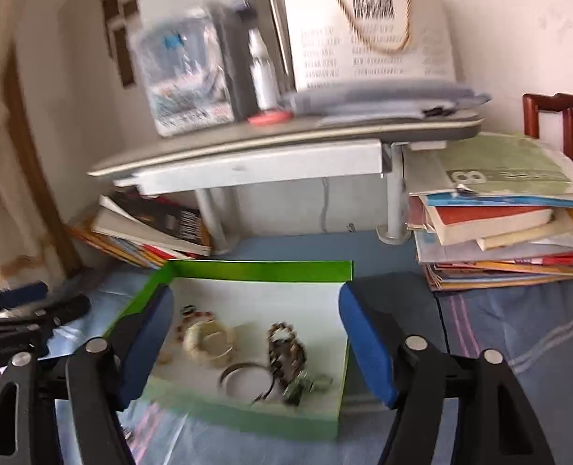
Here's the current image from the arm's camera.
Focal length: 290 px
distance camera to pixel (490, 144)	34.6 centimeters
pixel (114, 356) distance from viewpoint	6.7 centimeters
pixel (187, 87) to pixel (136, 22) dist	29.9 centimeters
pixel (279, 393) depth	26.9 centimeters
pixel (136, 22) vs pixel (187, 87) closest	pixel (187, 87)
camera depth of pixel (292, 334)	31.0 centimeters
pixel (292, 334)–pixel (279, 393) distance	7.0 centimeters
